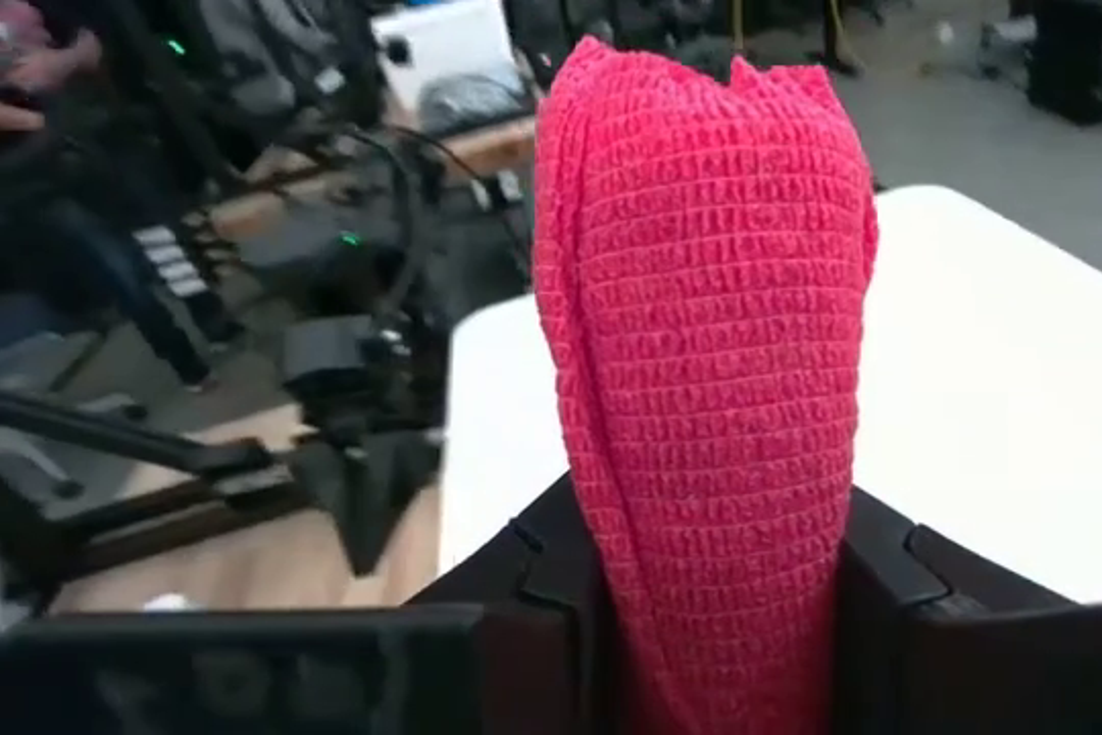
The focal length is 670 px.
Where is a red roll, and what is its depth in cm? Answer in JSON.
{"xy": [698, 325], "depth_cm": 6.5}
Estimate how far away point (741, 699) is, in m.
0.071
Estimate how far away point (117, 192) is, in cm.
148.9
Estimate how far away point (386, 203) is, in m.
0.515
